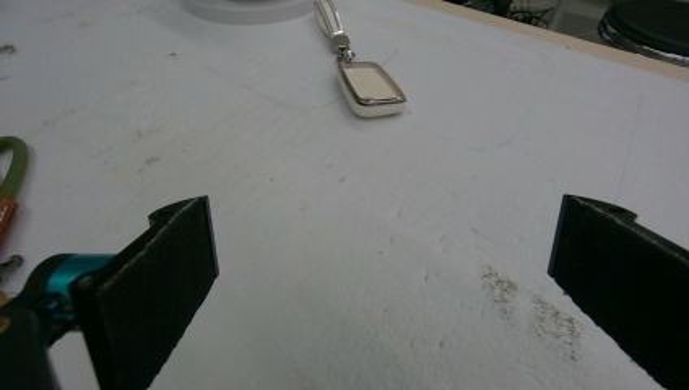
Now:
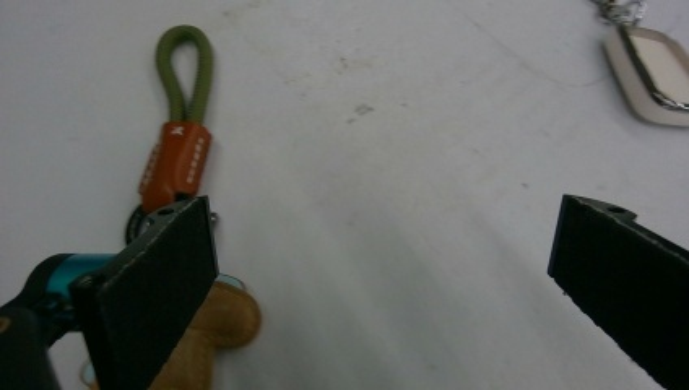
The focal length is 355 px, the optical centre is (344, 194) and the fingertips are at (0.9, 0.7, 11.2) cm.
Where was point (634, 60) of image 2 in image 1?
[346, 83]
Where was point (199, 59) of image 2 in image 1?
[13, 156]
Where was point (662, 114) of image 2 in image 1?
[367, 111]
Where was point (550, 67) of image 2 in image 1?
[298, 100]
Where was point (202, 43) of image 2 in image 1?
[17, 145]
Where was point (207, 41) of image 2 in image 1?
[23, 143]
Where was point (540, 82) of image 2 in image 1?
[290, 111]
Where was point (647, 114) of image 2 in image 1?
[361, 113]
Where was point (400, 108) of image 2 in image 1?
[181, 153]
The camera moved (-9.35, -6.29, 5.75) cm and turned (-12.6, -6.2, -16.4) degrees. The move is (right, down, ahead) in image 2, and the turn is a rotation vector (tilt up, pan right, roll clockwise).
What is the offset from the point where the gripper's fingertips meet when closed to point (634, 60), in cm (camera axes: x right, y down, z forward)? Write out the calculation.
Same point in image 1: (346, 83)
Lens distortion: small
Corrected for the turn = (346, 83) rotated by (12.6, 6.2, 16.4) degrees = (433, 0)
Parallax in x = 433 - 634 = -201 px
Pixels from centre = 433 - 344 = 89 px
Depth = (focal length * move right - pixels from centre * move ahead) / parallax = (355 * (-9.35) - 89 * 5.75) / (-201) = (-3319.25 - 511.75) / (-201) = -3831 / (-201) = 19.1 cm
Right of the camera ≈ 15.8 cm
Down from the camera ≈ -7.3 cm
Offset = (right, down, depth) - fingertips = (15.8, -7.3, 19.1) - (0.9, 0.7, 11.2) = (14.9, -8.0, 7.9) cm
Would closing now pinch that exact spot? no
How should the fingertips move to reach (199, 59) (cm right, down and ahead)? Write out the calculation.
Same point in image 1: (13, 156)
Lens distortion: small
Corrected for the turn = (13, 156) rotated by (12.6, 6.2, 16.4) degrees = (91, -6)
Parallax in x = 91 - 199 = -108 px
Pixels from centre = 91 - 344 = -253 px
Depth = (focal length * move right - pixels from centre * move ahead) / parallax = (355 * (-9.35) - (-253) * 5.75) / (-108) = (-3319.25 - (-1454.75)) / (-108) = -1864.5 / (-108) = 17.3 cm
Right of the camera = (x - centre x) * depth / focal length = (199 - 344) * 17.3 / 355 = -7.1 cm
Down from the camera = (y - centre y) * depth / focal length = (59 - 194) * 17.3 / 355 = -6.6 cm
Offset = (right, down, depth) - fingertips = (-7.1, -6.6, 17.3) - (0.9, 0.7, 11.2) = (-8.0, -7.3, 6.1) cm
Would closing now pinch that exact spot? no
